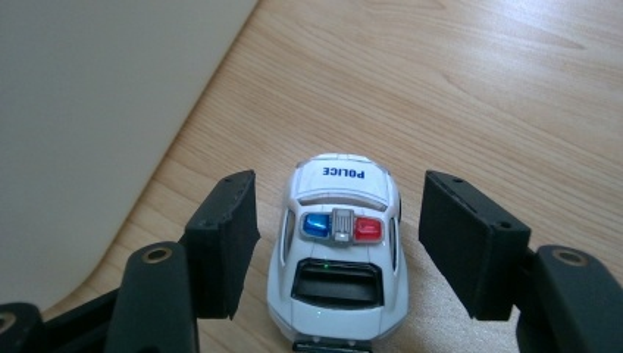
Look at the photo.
Seen from the camera, point (66,294) lies at a depth of 11.0 cm.
The distance between the lens and point (316,78) is 15.7 cm.
The distance from point (529,266) to point (66,294) is 13.9 cm.
